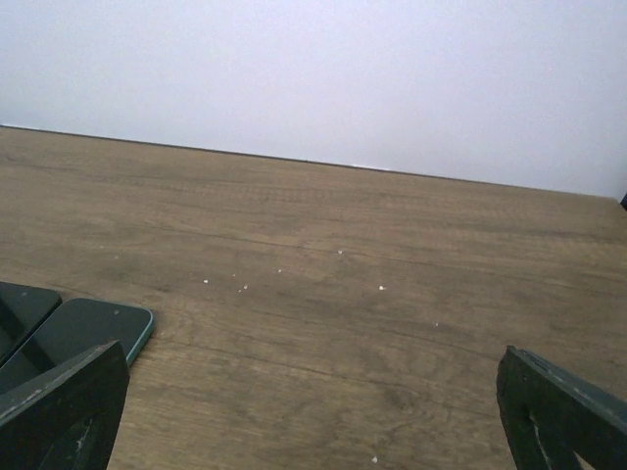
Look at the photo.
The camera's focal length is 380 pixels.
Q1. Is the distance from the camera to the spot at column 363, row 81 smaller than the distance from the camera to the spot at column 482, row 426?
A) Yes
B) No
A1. B

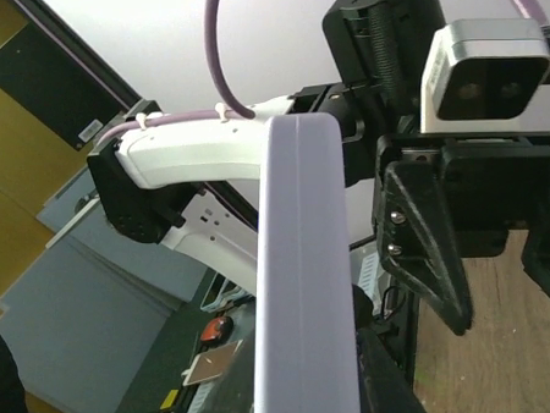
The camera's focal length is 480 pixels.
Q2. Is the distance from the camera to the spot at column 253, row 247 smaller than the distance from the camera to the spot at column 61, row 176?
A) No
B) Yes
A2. B

